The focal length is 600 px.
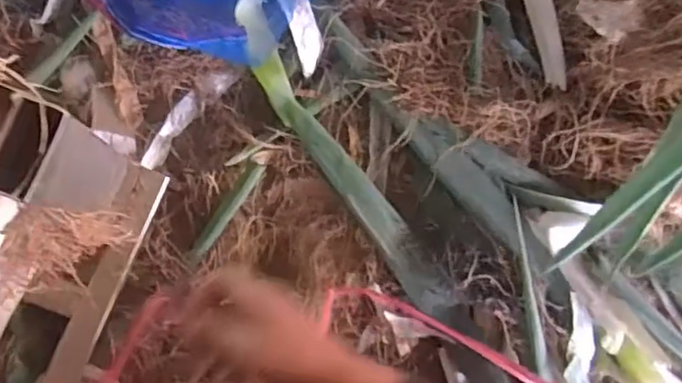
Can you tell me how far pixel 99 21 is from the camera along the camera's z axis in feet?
1.733

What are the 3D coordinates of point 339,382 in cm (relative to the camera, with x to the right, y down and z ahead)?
(-0.1, 11.4, 36.8)

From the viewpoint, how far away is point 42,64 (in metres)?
0.521

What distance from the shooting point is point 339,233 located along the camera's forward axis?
1.921 feet

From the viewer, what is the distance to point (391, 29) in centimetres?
59.2

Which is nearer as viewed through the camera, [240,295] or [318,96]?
[240,295]

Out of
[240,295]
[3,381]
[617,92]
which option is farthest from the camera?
[617,92]

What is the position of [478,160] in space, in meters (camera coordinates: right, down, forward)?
(0.134, -0.031, 0.600)

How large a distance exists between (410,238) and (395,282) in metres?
0.046

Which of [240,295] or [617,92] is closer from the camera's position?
[240,295]

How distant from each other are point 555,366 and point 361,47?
34.6 centimetres

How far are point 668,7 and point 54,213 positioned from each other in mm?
499

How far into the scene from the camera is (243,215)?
56.8 cm

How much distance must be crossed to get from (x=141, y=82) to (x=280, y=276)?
8.94 inches

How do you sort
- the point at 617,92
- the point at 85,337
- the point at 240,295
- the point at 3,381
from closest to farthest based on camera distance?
the point at 85,337 → the point at 240,295 → the point at 3,381 → the point at 617,92

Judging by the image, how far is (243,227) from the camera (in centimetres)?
56.8

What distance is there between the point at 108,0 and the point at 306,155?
8.89 inches

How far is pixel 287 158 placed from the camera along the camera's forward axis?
0.575 meters

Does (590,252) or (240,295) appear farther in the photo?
(590,252)

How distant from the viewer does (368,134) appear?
0.596 metres

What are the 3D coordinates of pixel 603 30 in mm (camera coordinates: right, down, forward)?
(232, -144, 543)

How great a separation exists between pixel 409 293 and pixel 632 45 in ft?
0.977

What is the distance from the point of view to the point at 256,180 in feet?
1.836
